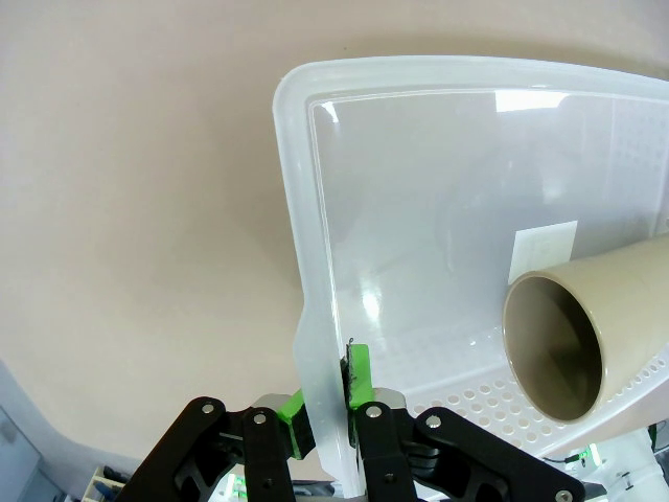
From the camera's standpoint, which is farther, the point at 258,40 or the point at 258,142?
the point at 258,142

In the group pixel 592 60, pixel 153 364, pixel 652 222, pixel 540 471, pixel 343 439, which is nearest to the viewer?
pixel 540 471

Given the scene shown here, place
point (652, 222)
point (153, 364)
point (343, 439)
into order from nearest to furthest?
point (343, 439), point (652, 222), point (153, 364)

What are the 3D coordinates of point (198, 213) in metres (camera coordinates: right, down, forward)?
(-0.088, -0.027, 0.234)

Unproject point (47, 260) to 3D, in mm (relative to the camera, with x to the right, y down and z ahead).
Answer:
(-247, 4, 261)

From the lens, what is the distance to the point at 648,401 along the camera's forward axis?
32.6 centimetres

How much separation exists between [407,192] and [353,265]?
0.047m

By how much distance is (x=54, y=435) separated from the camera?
1.405 feet

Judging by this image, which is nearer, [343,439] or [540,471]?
[540,471]

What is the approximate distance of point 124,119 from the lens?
0.202m

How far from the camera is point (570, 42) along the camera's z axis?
0.166m

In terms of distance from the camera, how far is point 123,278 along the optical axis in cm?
26.3

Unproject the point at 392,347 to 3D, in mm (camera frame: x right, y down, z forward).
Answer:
(36, 57, 230)

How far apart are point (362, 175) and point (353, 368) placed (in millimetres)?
91

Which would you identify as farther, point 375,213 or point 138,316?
point 138,316

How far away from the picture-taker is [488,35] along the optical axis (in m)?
0.171

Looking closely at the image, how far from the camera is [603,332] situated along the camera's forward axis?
143 millimetres

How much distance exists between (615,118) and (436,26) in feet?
0.403

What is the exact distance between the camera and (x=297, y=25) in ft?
0.576

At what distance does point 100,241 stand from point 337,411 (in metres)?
0.227

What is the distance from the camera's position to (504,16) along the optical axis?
0.539 feet

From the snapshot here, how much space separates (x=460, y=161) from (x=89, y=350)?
359 millimetres

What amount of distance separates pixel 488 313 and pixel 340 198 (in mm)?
126
